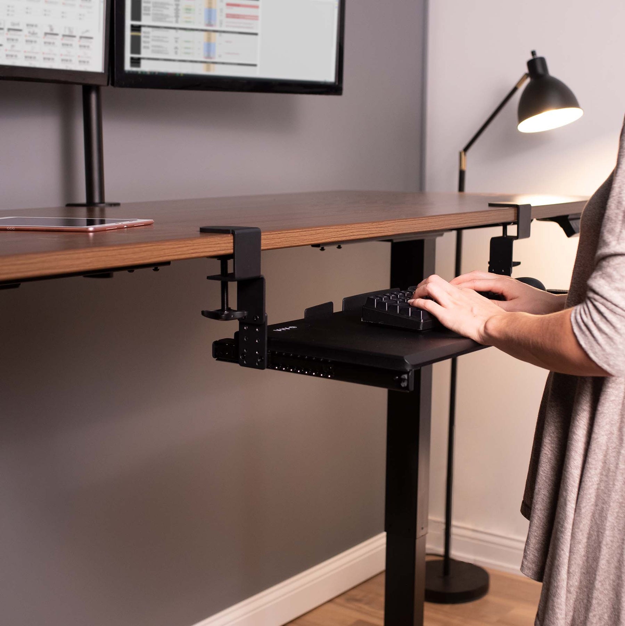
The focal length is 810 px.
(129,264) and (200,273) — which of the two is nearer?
(129,264)

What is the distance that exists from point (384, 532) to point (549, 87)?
1.66 meters

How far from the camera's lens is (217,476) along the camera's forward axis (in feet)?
7.38

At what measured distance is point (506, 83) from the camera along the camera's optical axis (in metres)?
2.70

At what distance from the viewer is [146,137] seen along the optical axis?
1963 millimetres

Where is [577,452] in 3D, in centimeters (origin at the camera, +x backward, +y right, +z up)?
(-117, 38, -20)

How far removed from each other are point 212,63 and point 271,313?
2.53 feet

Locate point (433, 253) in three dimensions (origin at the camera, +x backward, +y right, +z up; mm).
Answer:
(-1816, 272, 133)

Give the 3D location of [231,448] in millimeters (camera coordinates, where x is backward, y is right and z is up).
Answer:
(-2287, -230, -382)

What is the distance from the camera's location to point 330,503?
269cm

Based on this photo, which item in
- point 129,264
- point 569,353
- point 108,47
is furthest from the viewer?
point 108,47

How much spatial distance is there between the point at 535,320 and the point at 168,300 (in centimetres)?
116

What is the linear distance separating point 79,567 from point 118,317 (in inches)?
23.4

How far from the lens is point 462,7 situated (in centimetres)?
276

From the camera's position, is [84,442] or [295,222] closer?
[295,222]

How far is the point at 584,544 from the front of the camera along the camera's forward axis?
1.18 metres

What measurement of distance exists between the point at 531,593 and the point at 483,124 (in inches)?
62.2

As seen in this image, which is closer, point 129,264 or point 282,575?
point 129,264

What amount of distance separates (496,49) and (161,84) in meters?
1.41

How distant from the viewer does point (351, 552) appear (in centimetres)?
280

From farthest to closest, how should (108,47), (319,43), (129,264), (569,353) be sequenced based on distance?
(319,43)
(108,47)
(569,353)
(129,264)

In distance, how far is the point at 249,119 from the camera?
7.34ft

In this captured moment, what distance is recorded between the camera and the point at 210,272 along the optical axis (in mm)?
2143
